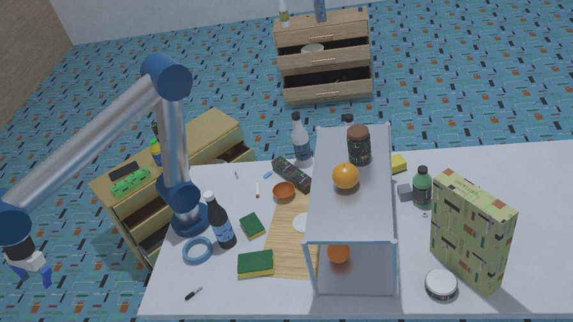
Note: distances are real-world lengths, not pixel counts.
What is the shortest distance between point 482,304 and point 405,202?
406mm

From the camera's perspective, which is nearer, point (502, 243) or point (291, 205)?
point (502, 243)

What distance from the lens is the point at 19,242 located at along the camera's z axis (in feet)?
3.95

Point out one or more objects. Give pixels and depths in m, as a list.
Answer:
- bottle (220,222): 1.392 m
- cube (405,192): 1.470 m
- sponge (256,264): 1.372 m

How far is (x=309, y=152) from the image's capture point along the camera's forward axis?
5.452 feet

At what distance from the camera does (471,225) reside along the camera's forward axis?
43.27 inches

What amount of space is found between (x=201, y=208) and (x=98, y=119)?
50.9cm

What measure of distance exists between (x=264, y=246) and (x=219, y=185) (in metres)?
0.36

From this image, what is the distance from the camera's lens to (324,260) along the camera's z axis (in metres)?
1.36

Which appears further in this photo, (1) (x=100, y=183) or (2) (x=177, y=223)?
(1) (x=100, y=183)

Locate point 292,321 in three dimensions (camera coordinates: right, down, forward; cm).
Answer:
(2.9, 75.3, 213.3)

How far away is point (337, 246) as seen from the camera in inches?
51.70

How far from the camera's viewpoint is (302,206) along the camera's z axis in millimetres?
1557

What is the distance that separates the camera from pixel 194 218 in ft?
5.03

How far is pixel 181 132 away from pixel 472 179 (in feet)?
3.15

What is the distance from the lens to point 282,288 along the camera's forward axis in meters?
1.33

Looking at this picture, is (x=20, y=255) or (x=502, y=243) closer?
(x=502, y=243)

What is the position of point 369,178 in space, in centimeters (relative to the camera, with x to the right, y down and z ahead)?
(23.0, 4.9, 125.1)
